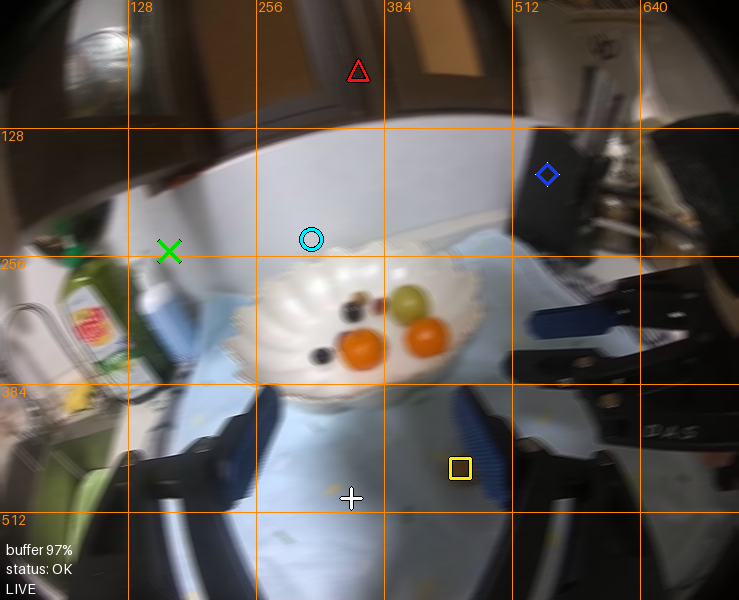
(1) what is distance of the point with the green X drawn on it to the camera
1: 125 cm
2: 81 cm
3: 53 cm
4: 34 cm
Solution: 4
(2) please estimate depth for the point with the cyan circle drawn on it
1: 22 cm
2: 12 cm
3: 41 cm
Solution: 3
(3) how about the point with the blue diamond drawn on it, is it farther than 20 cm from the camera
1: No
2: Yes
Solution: 2
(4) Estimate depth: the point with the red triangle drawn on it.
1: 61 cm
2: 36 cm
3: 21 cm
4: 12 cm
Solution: 2
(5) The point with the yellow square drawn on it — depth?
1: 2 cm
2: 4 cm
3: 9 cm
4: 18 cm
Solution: 4
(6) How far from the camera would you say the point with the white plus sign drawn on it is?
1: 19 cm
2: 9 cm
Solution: 1
